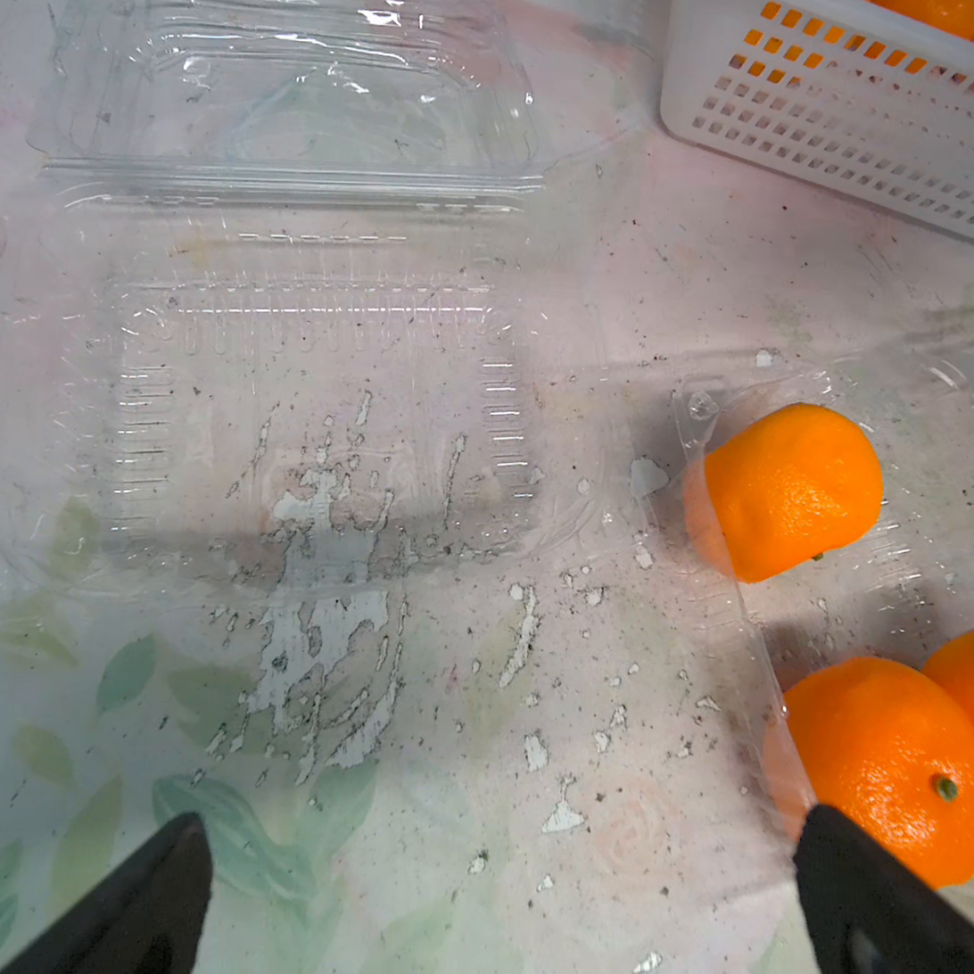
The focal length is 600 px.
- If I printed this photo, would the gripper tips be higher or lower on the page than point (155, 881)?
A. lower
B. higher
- B
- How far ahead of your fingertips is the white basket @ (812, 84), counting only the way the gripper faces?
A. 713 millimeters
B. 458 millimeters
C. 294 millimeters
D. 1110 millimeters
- C
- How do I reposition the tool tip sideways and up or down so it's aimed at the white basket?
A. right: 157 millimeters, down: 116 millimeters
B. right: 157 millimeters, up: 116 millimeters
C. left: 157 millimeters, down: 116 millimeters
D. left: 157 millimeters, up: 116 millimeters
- B
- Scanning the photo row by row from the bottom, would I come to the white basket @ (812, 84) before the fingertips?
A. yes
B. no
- B
